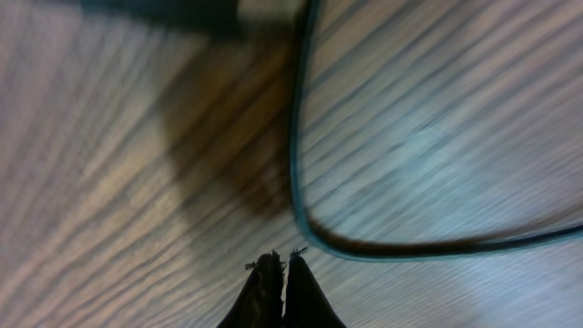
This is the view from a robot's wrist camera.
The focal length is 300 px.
1. Can you tell how much farther the camera is from pixel <206, 193> than from pixel <86, 15> (centimetres)? Return JSON.
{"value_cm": 2.8}
2. Can you tell how much farther the camera is from pixel <247, 218> than from pixel <515, 66> (centimetres)? Return JSON.
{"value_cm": 2.6}
3. Can you tell how much farther the camera is from pixel <576, 233> than from pixel <480, 111> (centimetres)? Return JSON.
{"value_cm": 2.4}
4. Compute the depth of pixel <146, 264> in camera coordinates. Answer in centimetres. Return JSON.
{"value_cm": 12.0}
5. If I drew a straight line from pixel <247, 218> to pixel <146, 264>, how long would it be (centimetres)? Return JSON.
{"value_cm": 5.0}
6. In three-dimensional space, how far apart are pixel <206, 193> and pixel <576, 233> (centimetres)? Return JSON.
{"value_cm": 13.9}
